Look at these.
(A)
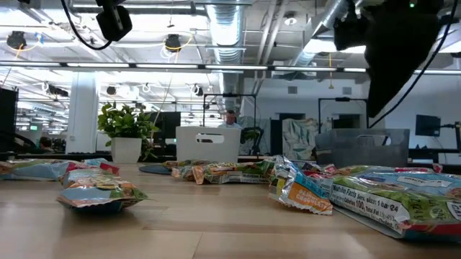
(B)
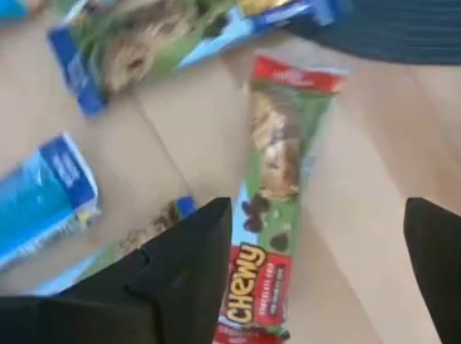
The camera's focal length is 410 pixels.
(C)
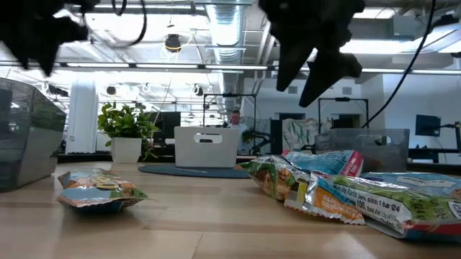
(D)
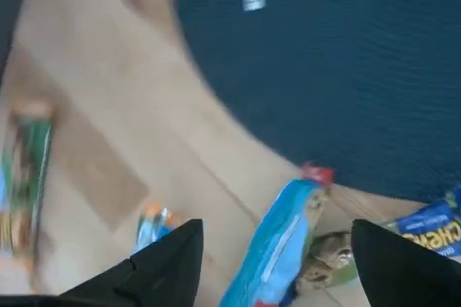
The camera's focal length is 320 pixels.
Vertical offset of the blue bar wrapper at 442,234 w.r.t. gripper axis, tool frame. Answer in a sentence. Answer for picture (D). The up/down offset of the blue bar wrapper at 442,234 from the tool axis, in the gripper's own frame, is 0.037m down.
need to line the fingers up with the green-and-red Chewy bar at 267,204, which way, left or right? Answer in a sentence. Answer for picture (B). In the photo, the green-and-red Chewy bar at 267,204 is found to the left of the gripper.
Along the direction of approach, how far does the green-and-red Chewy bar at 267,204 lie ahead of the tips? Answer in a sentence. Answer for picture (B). For the fingertips to be even with the green-and-red Chewy bar at 267,204, the arm must advance 0.063m.
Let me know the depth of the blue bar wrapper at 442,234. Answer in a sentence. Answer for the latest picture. Relative to the camera, the blue bar wrapper at 442,234 sits at a depth of 0.178m.
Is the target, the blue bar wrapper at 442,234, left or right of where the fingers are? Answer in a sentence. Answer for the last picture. The blue bar wrapper at 442,234 lies to the gripper's right.
